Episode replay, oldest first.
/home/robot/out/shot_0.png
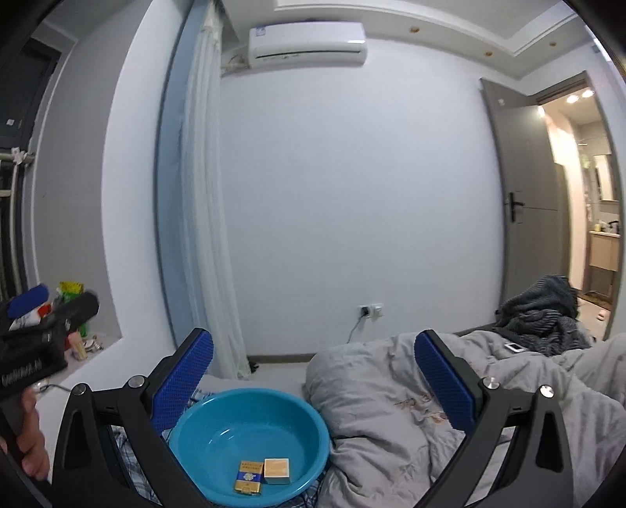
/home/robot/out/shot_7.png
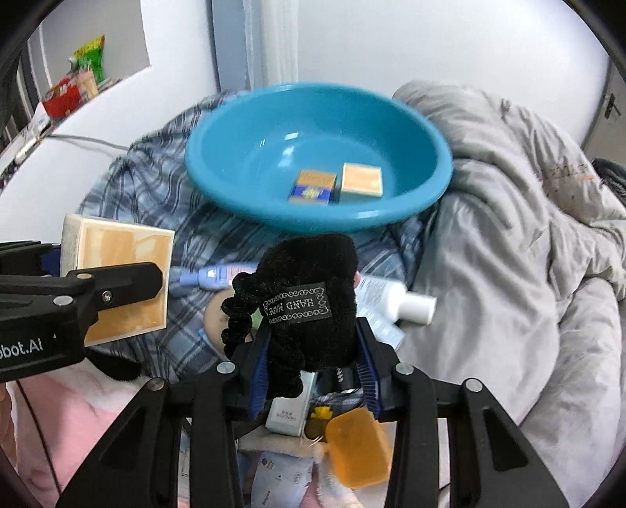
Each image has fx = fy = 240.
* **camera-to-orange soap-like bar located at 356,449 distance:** 0.4 ft.
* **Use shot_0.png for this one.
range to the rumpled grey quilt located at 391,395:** 1.5 ft.
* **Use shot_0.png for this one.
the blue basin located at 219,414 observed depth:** 1.6 ft.
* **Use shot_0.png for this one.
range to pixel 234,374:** 3.4 ft.
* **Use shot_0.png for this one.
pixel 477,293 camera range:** 5.0 ft.
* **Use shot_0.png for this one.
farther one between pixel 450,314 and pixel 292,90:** Pixel 450,314.
